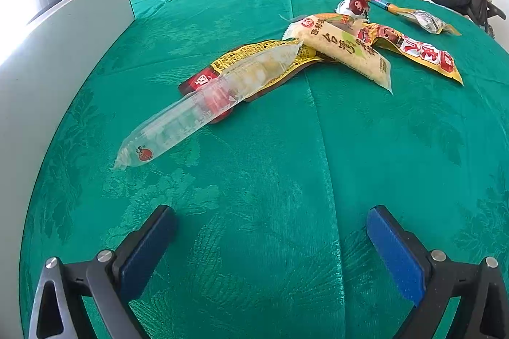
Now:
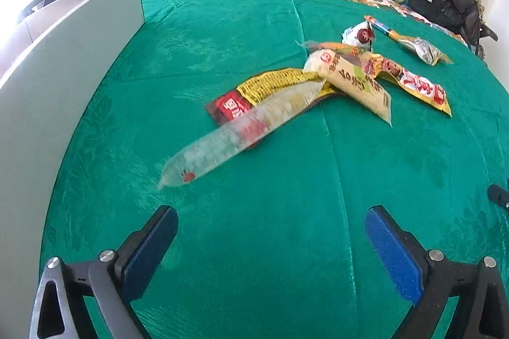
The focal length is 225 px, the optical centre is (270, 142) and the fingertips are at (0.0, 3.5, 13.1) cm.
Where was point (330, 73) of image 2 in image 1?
[312, 38]
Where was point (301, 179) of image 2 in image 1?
[277, 155]
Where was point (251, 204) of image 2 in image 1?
[214, 184]
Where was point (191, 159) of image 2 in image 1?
[149, 135]
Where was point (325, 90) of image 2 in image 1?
[309, 58]
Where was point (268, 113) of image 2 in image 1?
[236, 81]
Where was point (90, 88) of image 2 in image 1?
[75, 83]
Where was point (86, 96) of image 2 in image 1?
[71, 91]
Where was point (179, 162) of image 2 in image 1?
[137, 139]
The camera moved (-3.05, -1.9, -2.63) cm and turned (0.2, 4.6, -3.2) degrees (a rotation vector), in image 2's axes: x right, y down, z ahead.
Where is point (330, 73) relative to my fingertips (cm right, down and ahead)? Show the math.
Same point in image 1: (312, 38)
Lens distortion: significant, but it mostly cancels in the depth
Corrected for the turn = (312, 38) rotated by (-0.2, -4.6, 3.2) degrees = (299, 42)
Shift in x = 299 − 330 = -31 px
Pixels from centre = 299 − 270 = 29 px
Depth = (focal length × move right − pixels from centre × move ahead) / shift = (225 × (-3.05) − 29 × (-2.63)) / (-31) = (-686.25 − (-76.27)) / (-31) = -609.98 / (-31) = 19.7 cm
Right of the camera ≈ 5.6 cm
Down from the camera ≈ -6.4 cm
Offset = (right, down, depth) − fingertips = (5.6, -6.4, 19.7) − (0.0, 3.5, 13.1) = (5.6, -9.9, 6.6) cm
Between the fingers? no
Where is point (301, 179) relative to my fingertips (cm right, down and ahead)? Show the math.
Same point in image 1: (277, 155)
Lens distortion: small
Corrected for the turn = (277, 155) rotated by (-0.2, -4.6, 3.2) degrees = (258, 156)
Shift in x = 258 − 301 = -43 px
Pixels from centre = 258 − 270 = -12 px
Depth = (focal length × move right − pixels from centre × move ahead) / shift = (225 × (-3.05) − (-12) × (-2.63)) / (-43) = (-686.25 − 31.56) / (-43) = -717.81 / (-43) = 16.7 cm
Right of the camera = (x − centre x) × depth / focal length = (301 − 270) × 16.7 / 225 = 2.3 cm
Down from the camera = (y − centre y) × depth / focal length = (179 − 142) × 16.7 / 225 = 2.7 cm
Offset = (right, down, depth) − fingertips = (2.3, 2.7, 16.7) − (0.0, 3.5, 13.1) = (2.3, -0.8, 3.6) cm
Between the fingers? no
